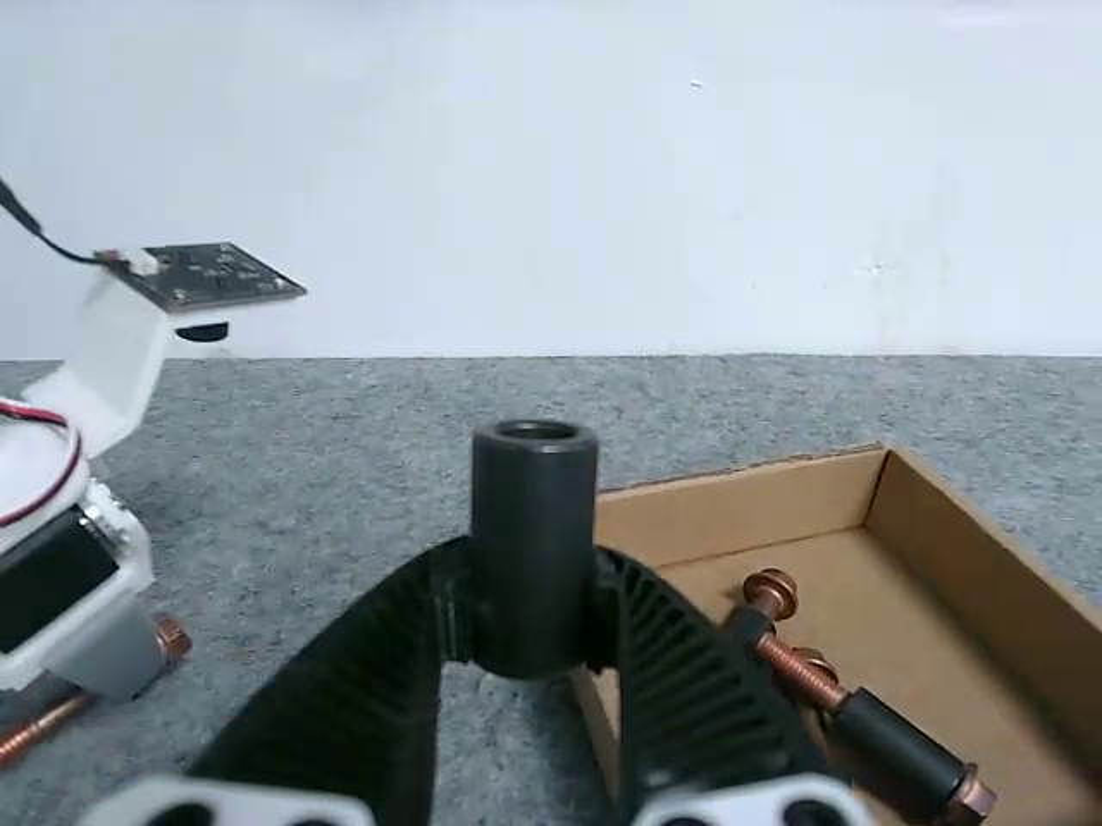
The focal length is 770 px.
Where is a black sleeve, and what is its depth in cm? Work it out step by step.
Position in the image: (536, 506)
Opposite edges: (470, 546), (592, 550)
Apparent size = sqrt((592 - 470)**2 + (550 - 546)**2) = 122 px
Physical size ~ 1.8 cm
Distance = focal length * physical size / apparent size = 770 * 1.8 / 122 = 11.4 cm
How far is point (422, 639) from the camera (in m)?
0.101
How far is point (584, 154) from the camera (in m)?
0.415
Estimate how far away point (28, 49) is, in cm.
38.2
